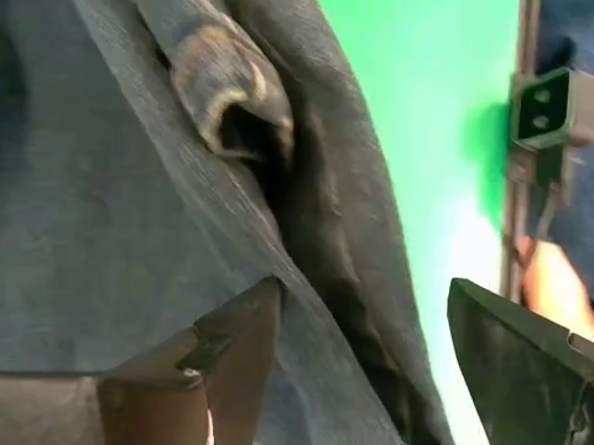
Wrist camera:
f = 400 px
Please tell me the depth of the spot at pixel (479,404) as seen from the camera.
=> 0.085 m
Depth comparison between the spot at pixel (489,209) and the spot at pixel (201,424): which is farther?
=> The spot at pixel (489,209)
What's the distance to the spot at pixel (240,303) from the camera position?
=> 0.087 m
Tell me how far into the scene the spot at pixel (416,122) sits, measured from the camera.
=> 0.267 m
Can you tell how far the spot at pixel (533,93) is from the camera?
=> 0.257 m
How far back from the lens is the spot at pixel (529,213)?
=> 0.277 m
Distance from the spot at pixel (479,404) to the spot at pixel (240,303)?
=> 0.056 m
